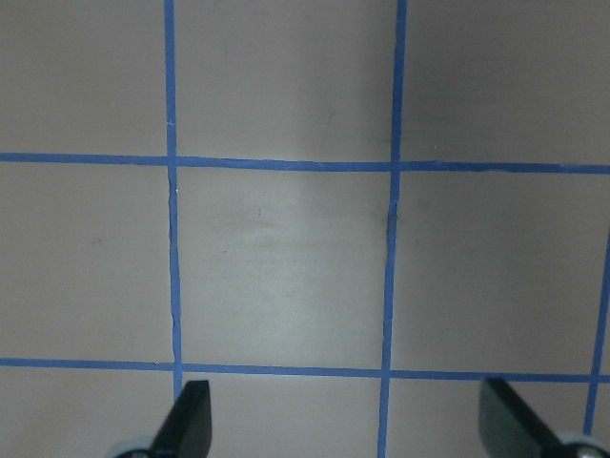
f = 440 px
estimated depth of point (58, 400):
523 mm
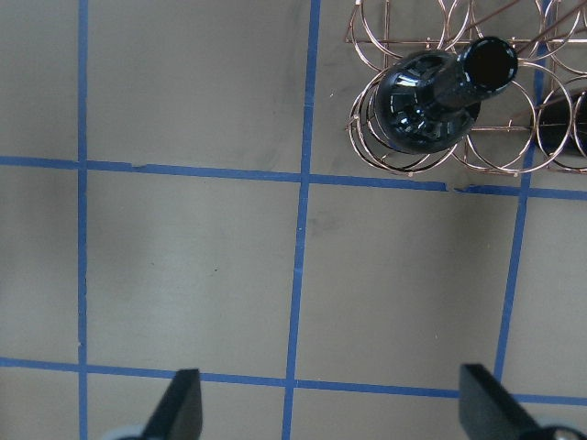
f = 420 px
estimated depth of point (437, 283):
474 mm
